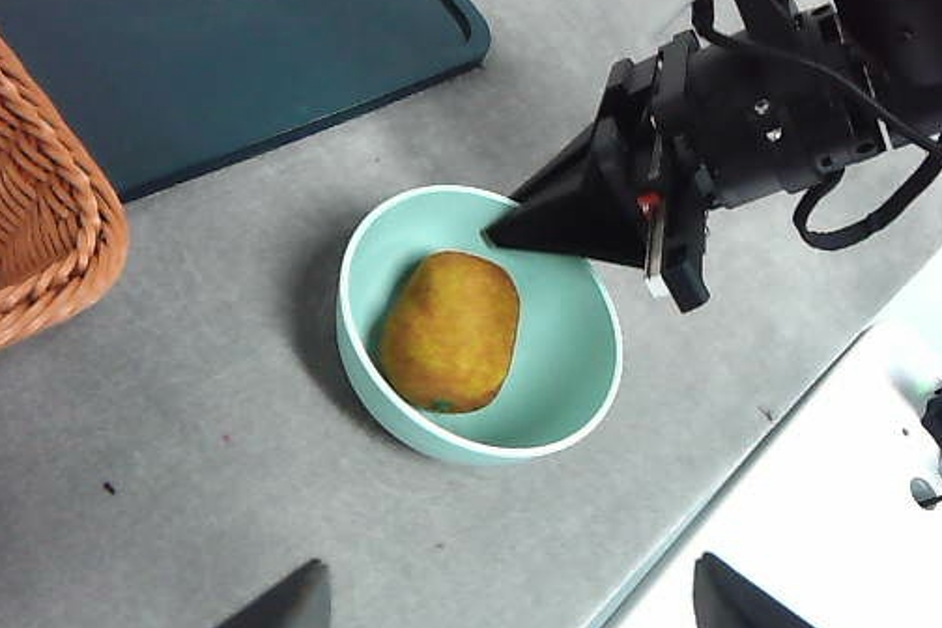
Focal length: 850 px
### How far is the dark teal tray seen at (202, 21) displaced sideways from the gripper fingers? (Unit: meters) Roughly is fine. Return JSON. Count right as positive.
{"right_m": -0.15}

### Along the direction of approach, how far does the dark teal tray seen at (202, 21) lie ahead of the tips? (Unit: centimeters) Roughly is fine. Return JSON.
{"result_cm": 32}

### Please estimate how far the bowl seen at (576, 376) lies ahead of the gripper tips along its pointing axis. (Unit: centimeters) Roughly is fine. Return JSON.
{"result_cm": 24}

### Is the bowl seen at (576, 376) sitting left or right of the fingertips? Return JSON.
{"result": "right"}

